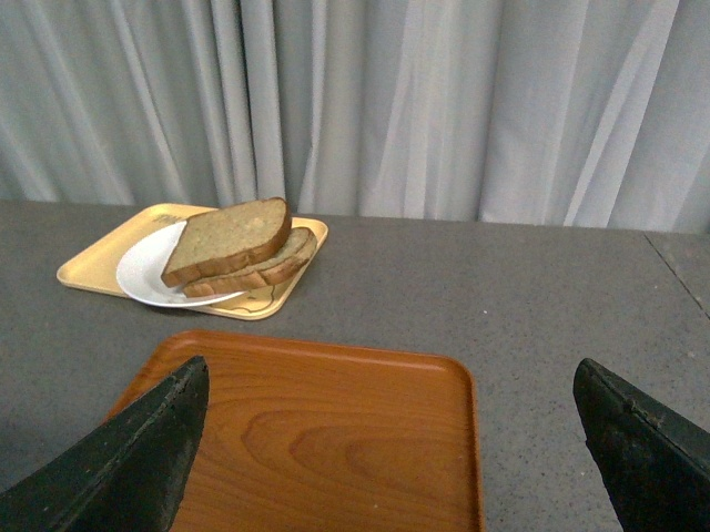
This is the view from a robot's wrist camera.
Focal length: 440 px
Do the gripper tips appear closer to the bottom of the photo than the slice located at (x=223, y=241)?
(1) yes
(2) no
1

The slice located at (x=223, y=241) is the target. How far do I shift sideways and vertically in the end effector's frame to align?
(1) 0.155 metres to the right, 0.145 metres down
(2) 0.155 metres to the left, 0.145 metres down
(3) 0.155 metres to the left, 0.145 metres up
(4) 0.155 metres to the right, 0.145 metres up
2

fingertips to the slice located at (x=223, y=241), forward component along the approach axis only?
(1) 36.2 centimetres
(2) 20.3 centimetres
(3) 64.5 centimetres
1

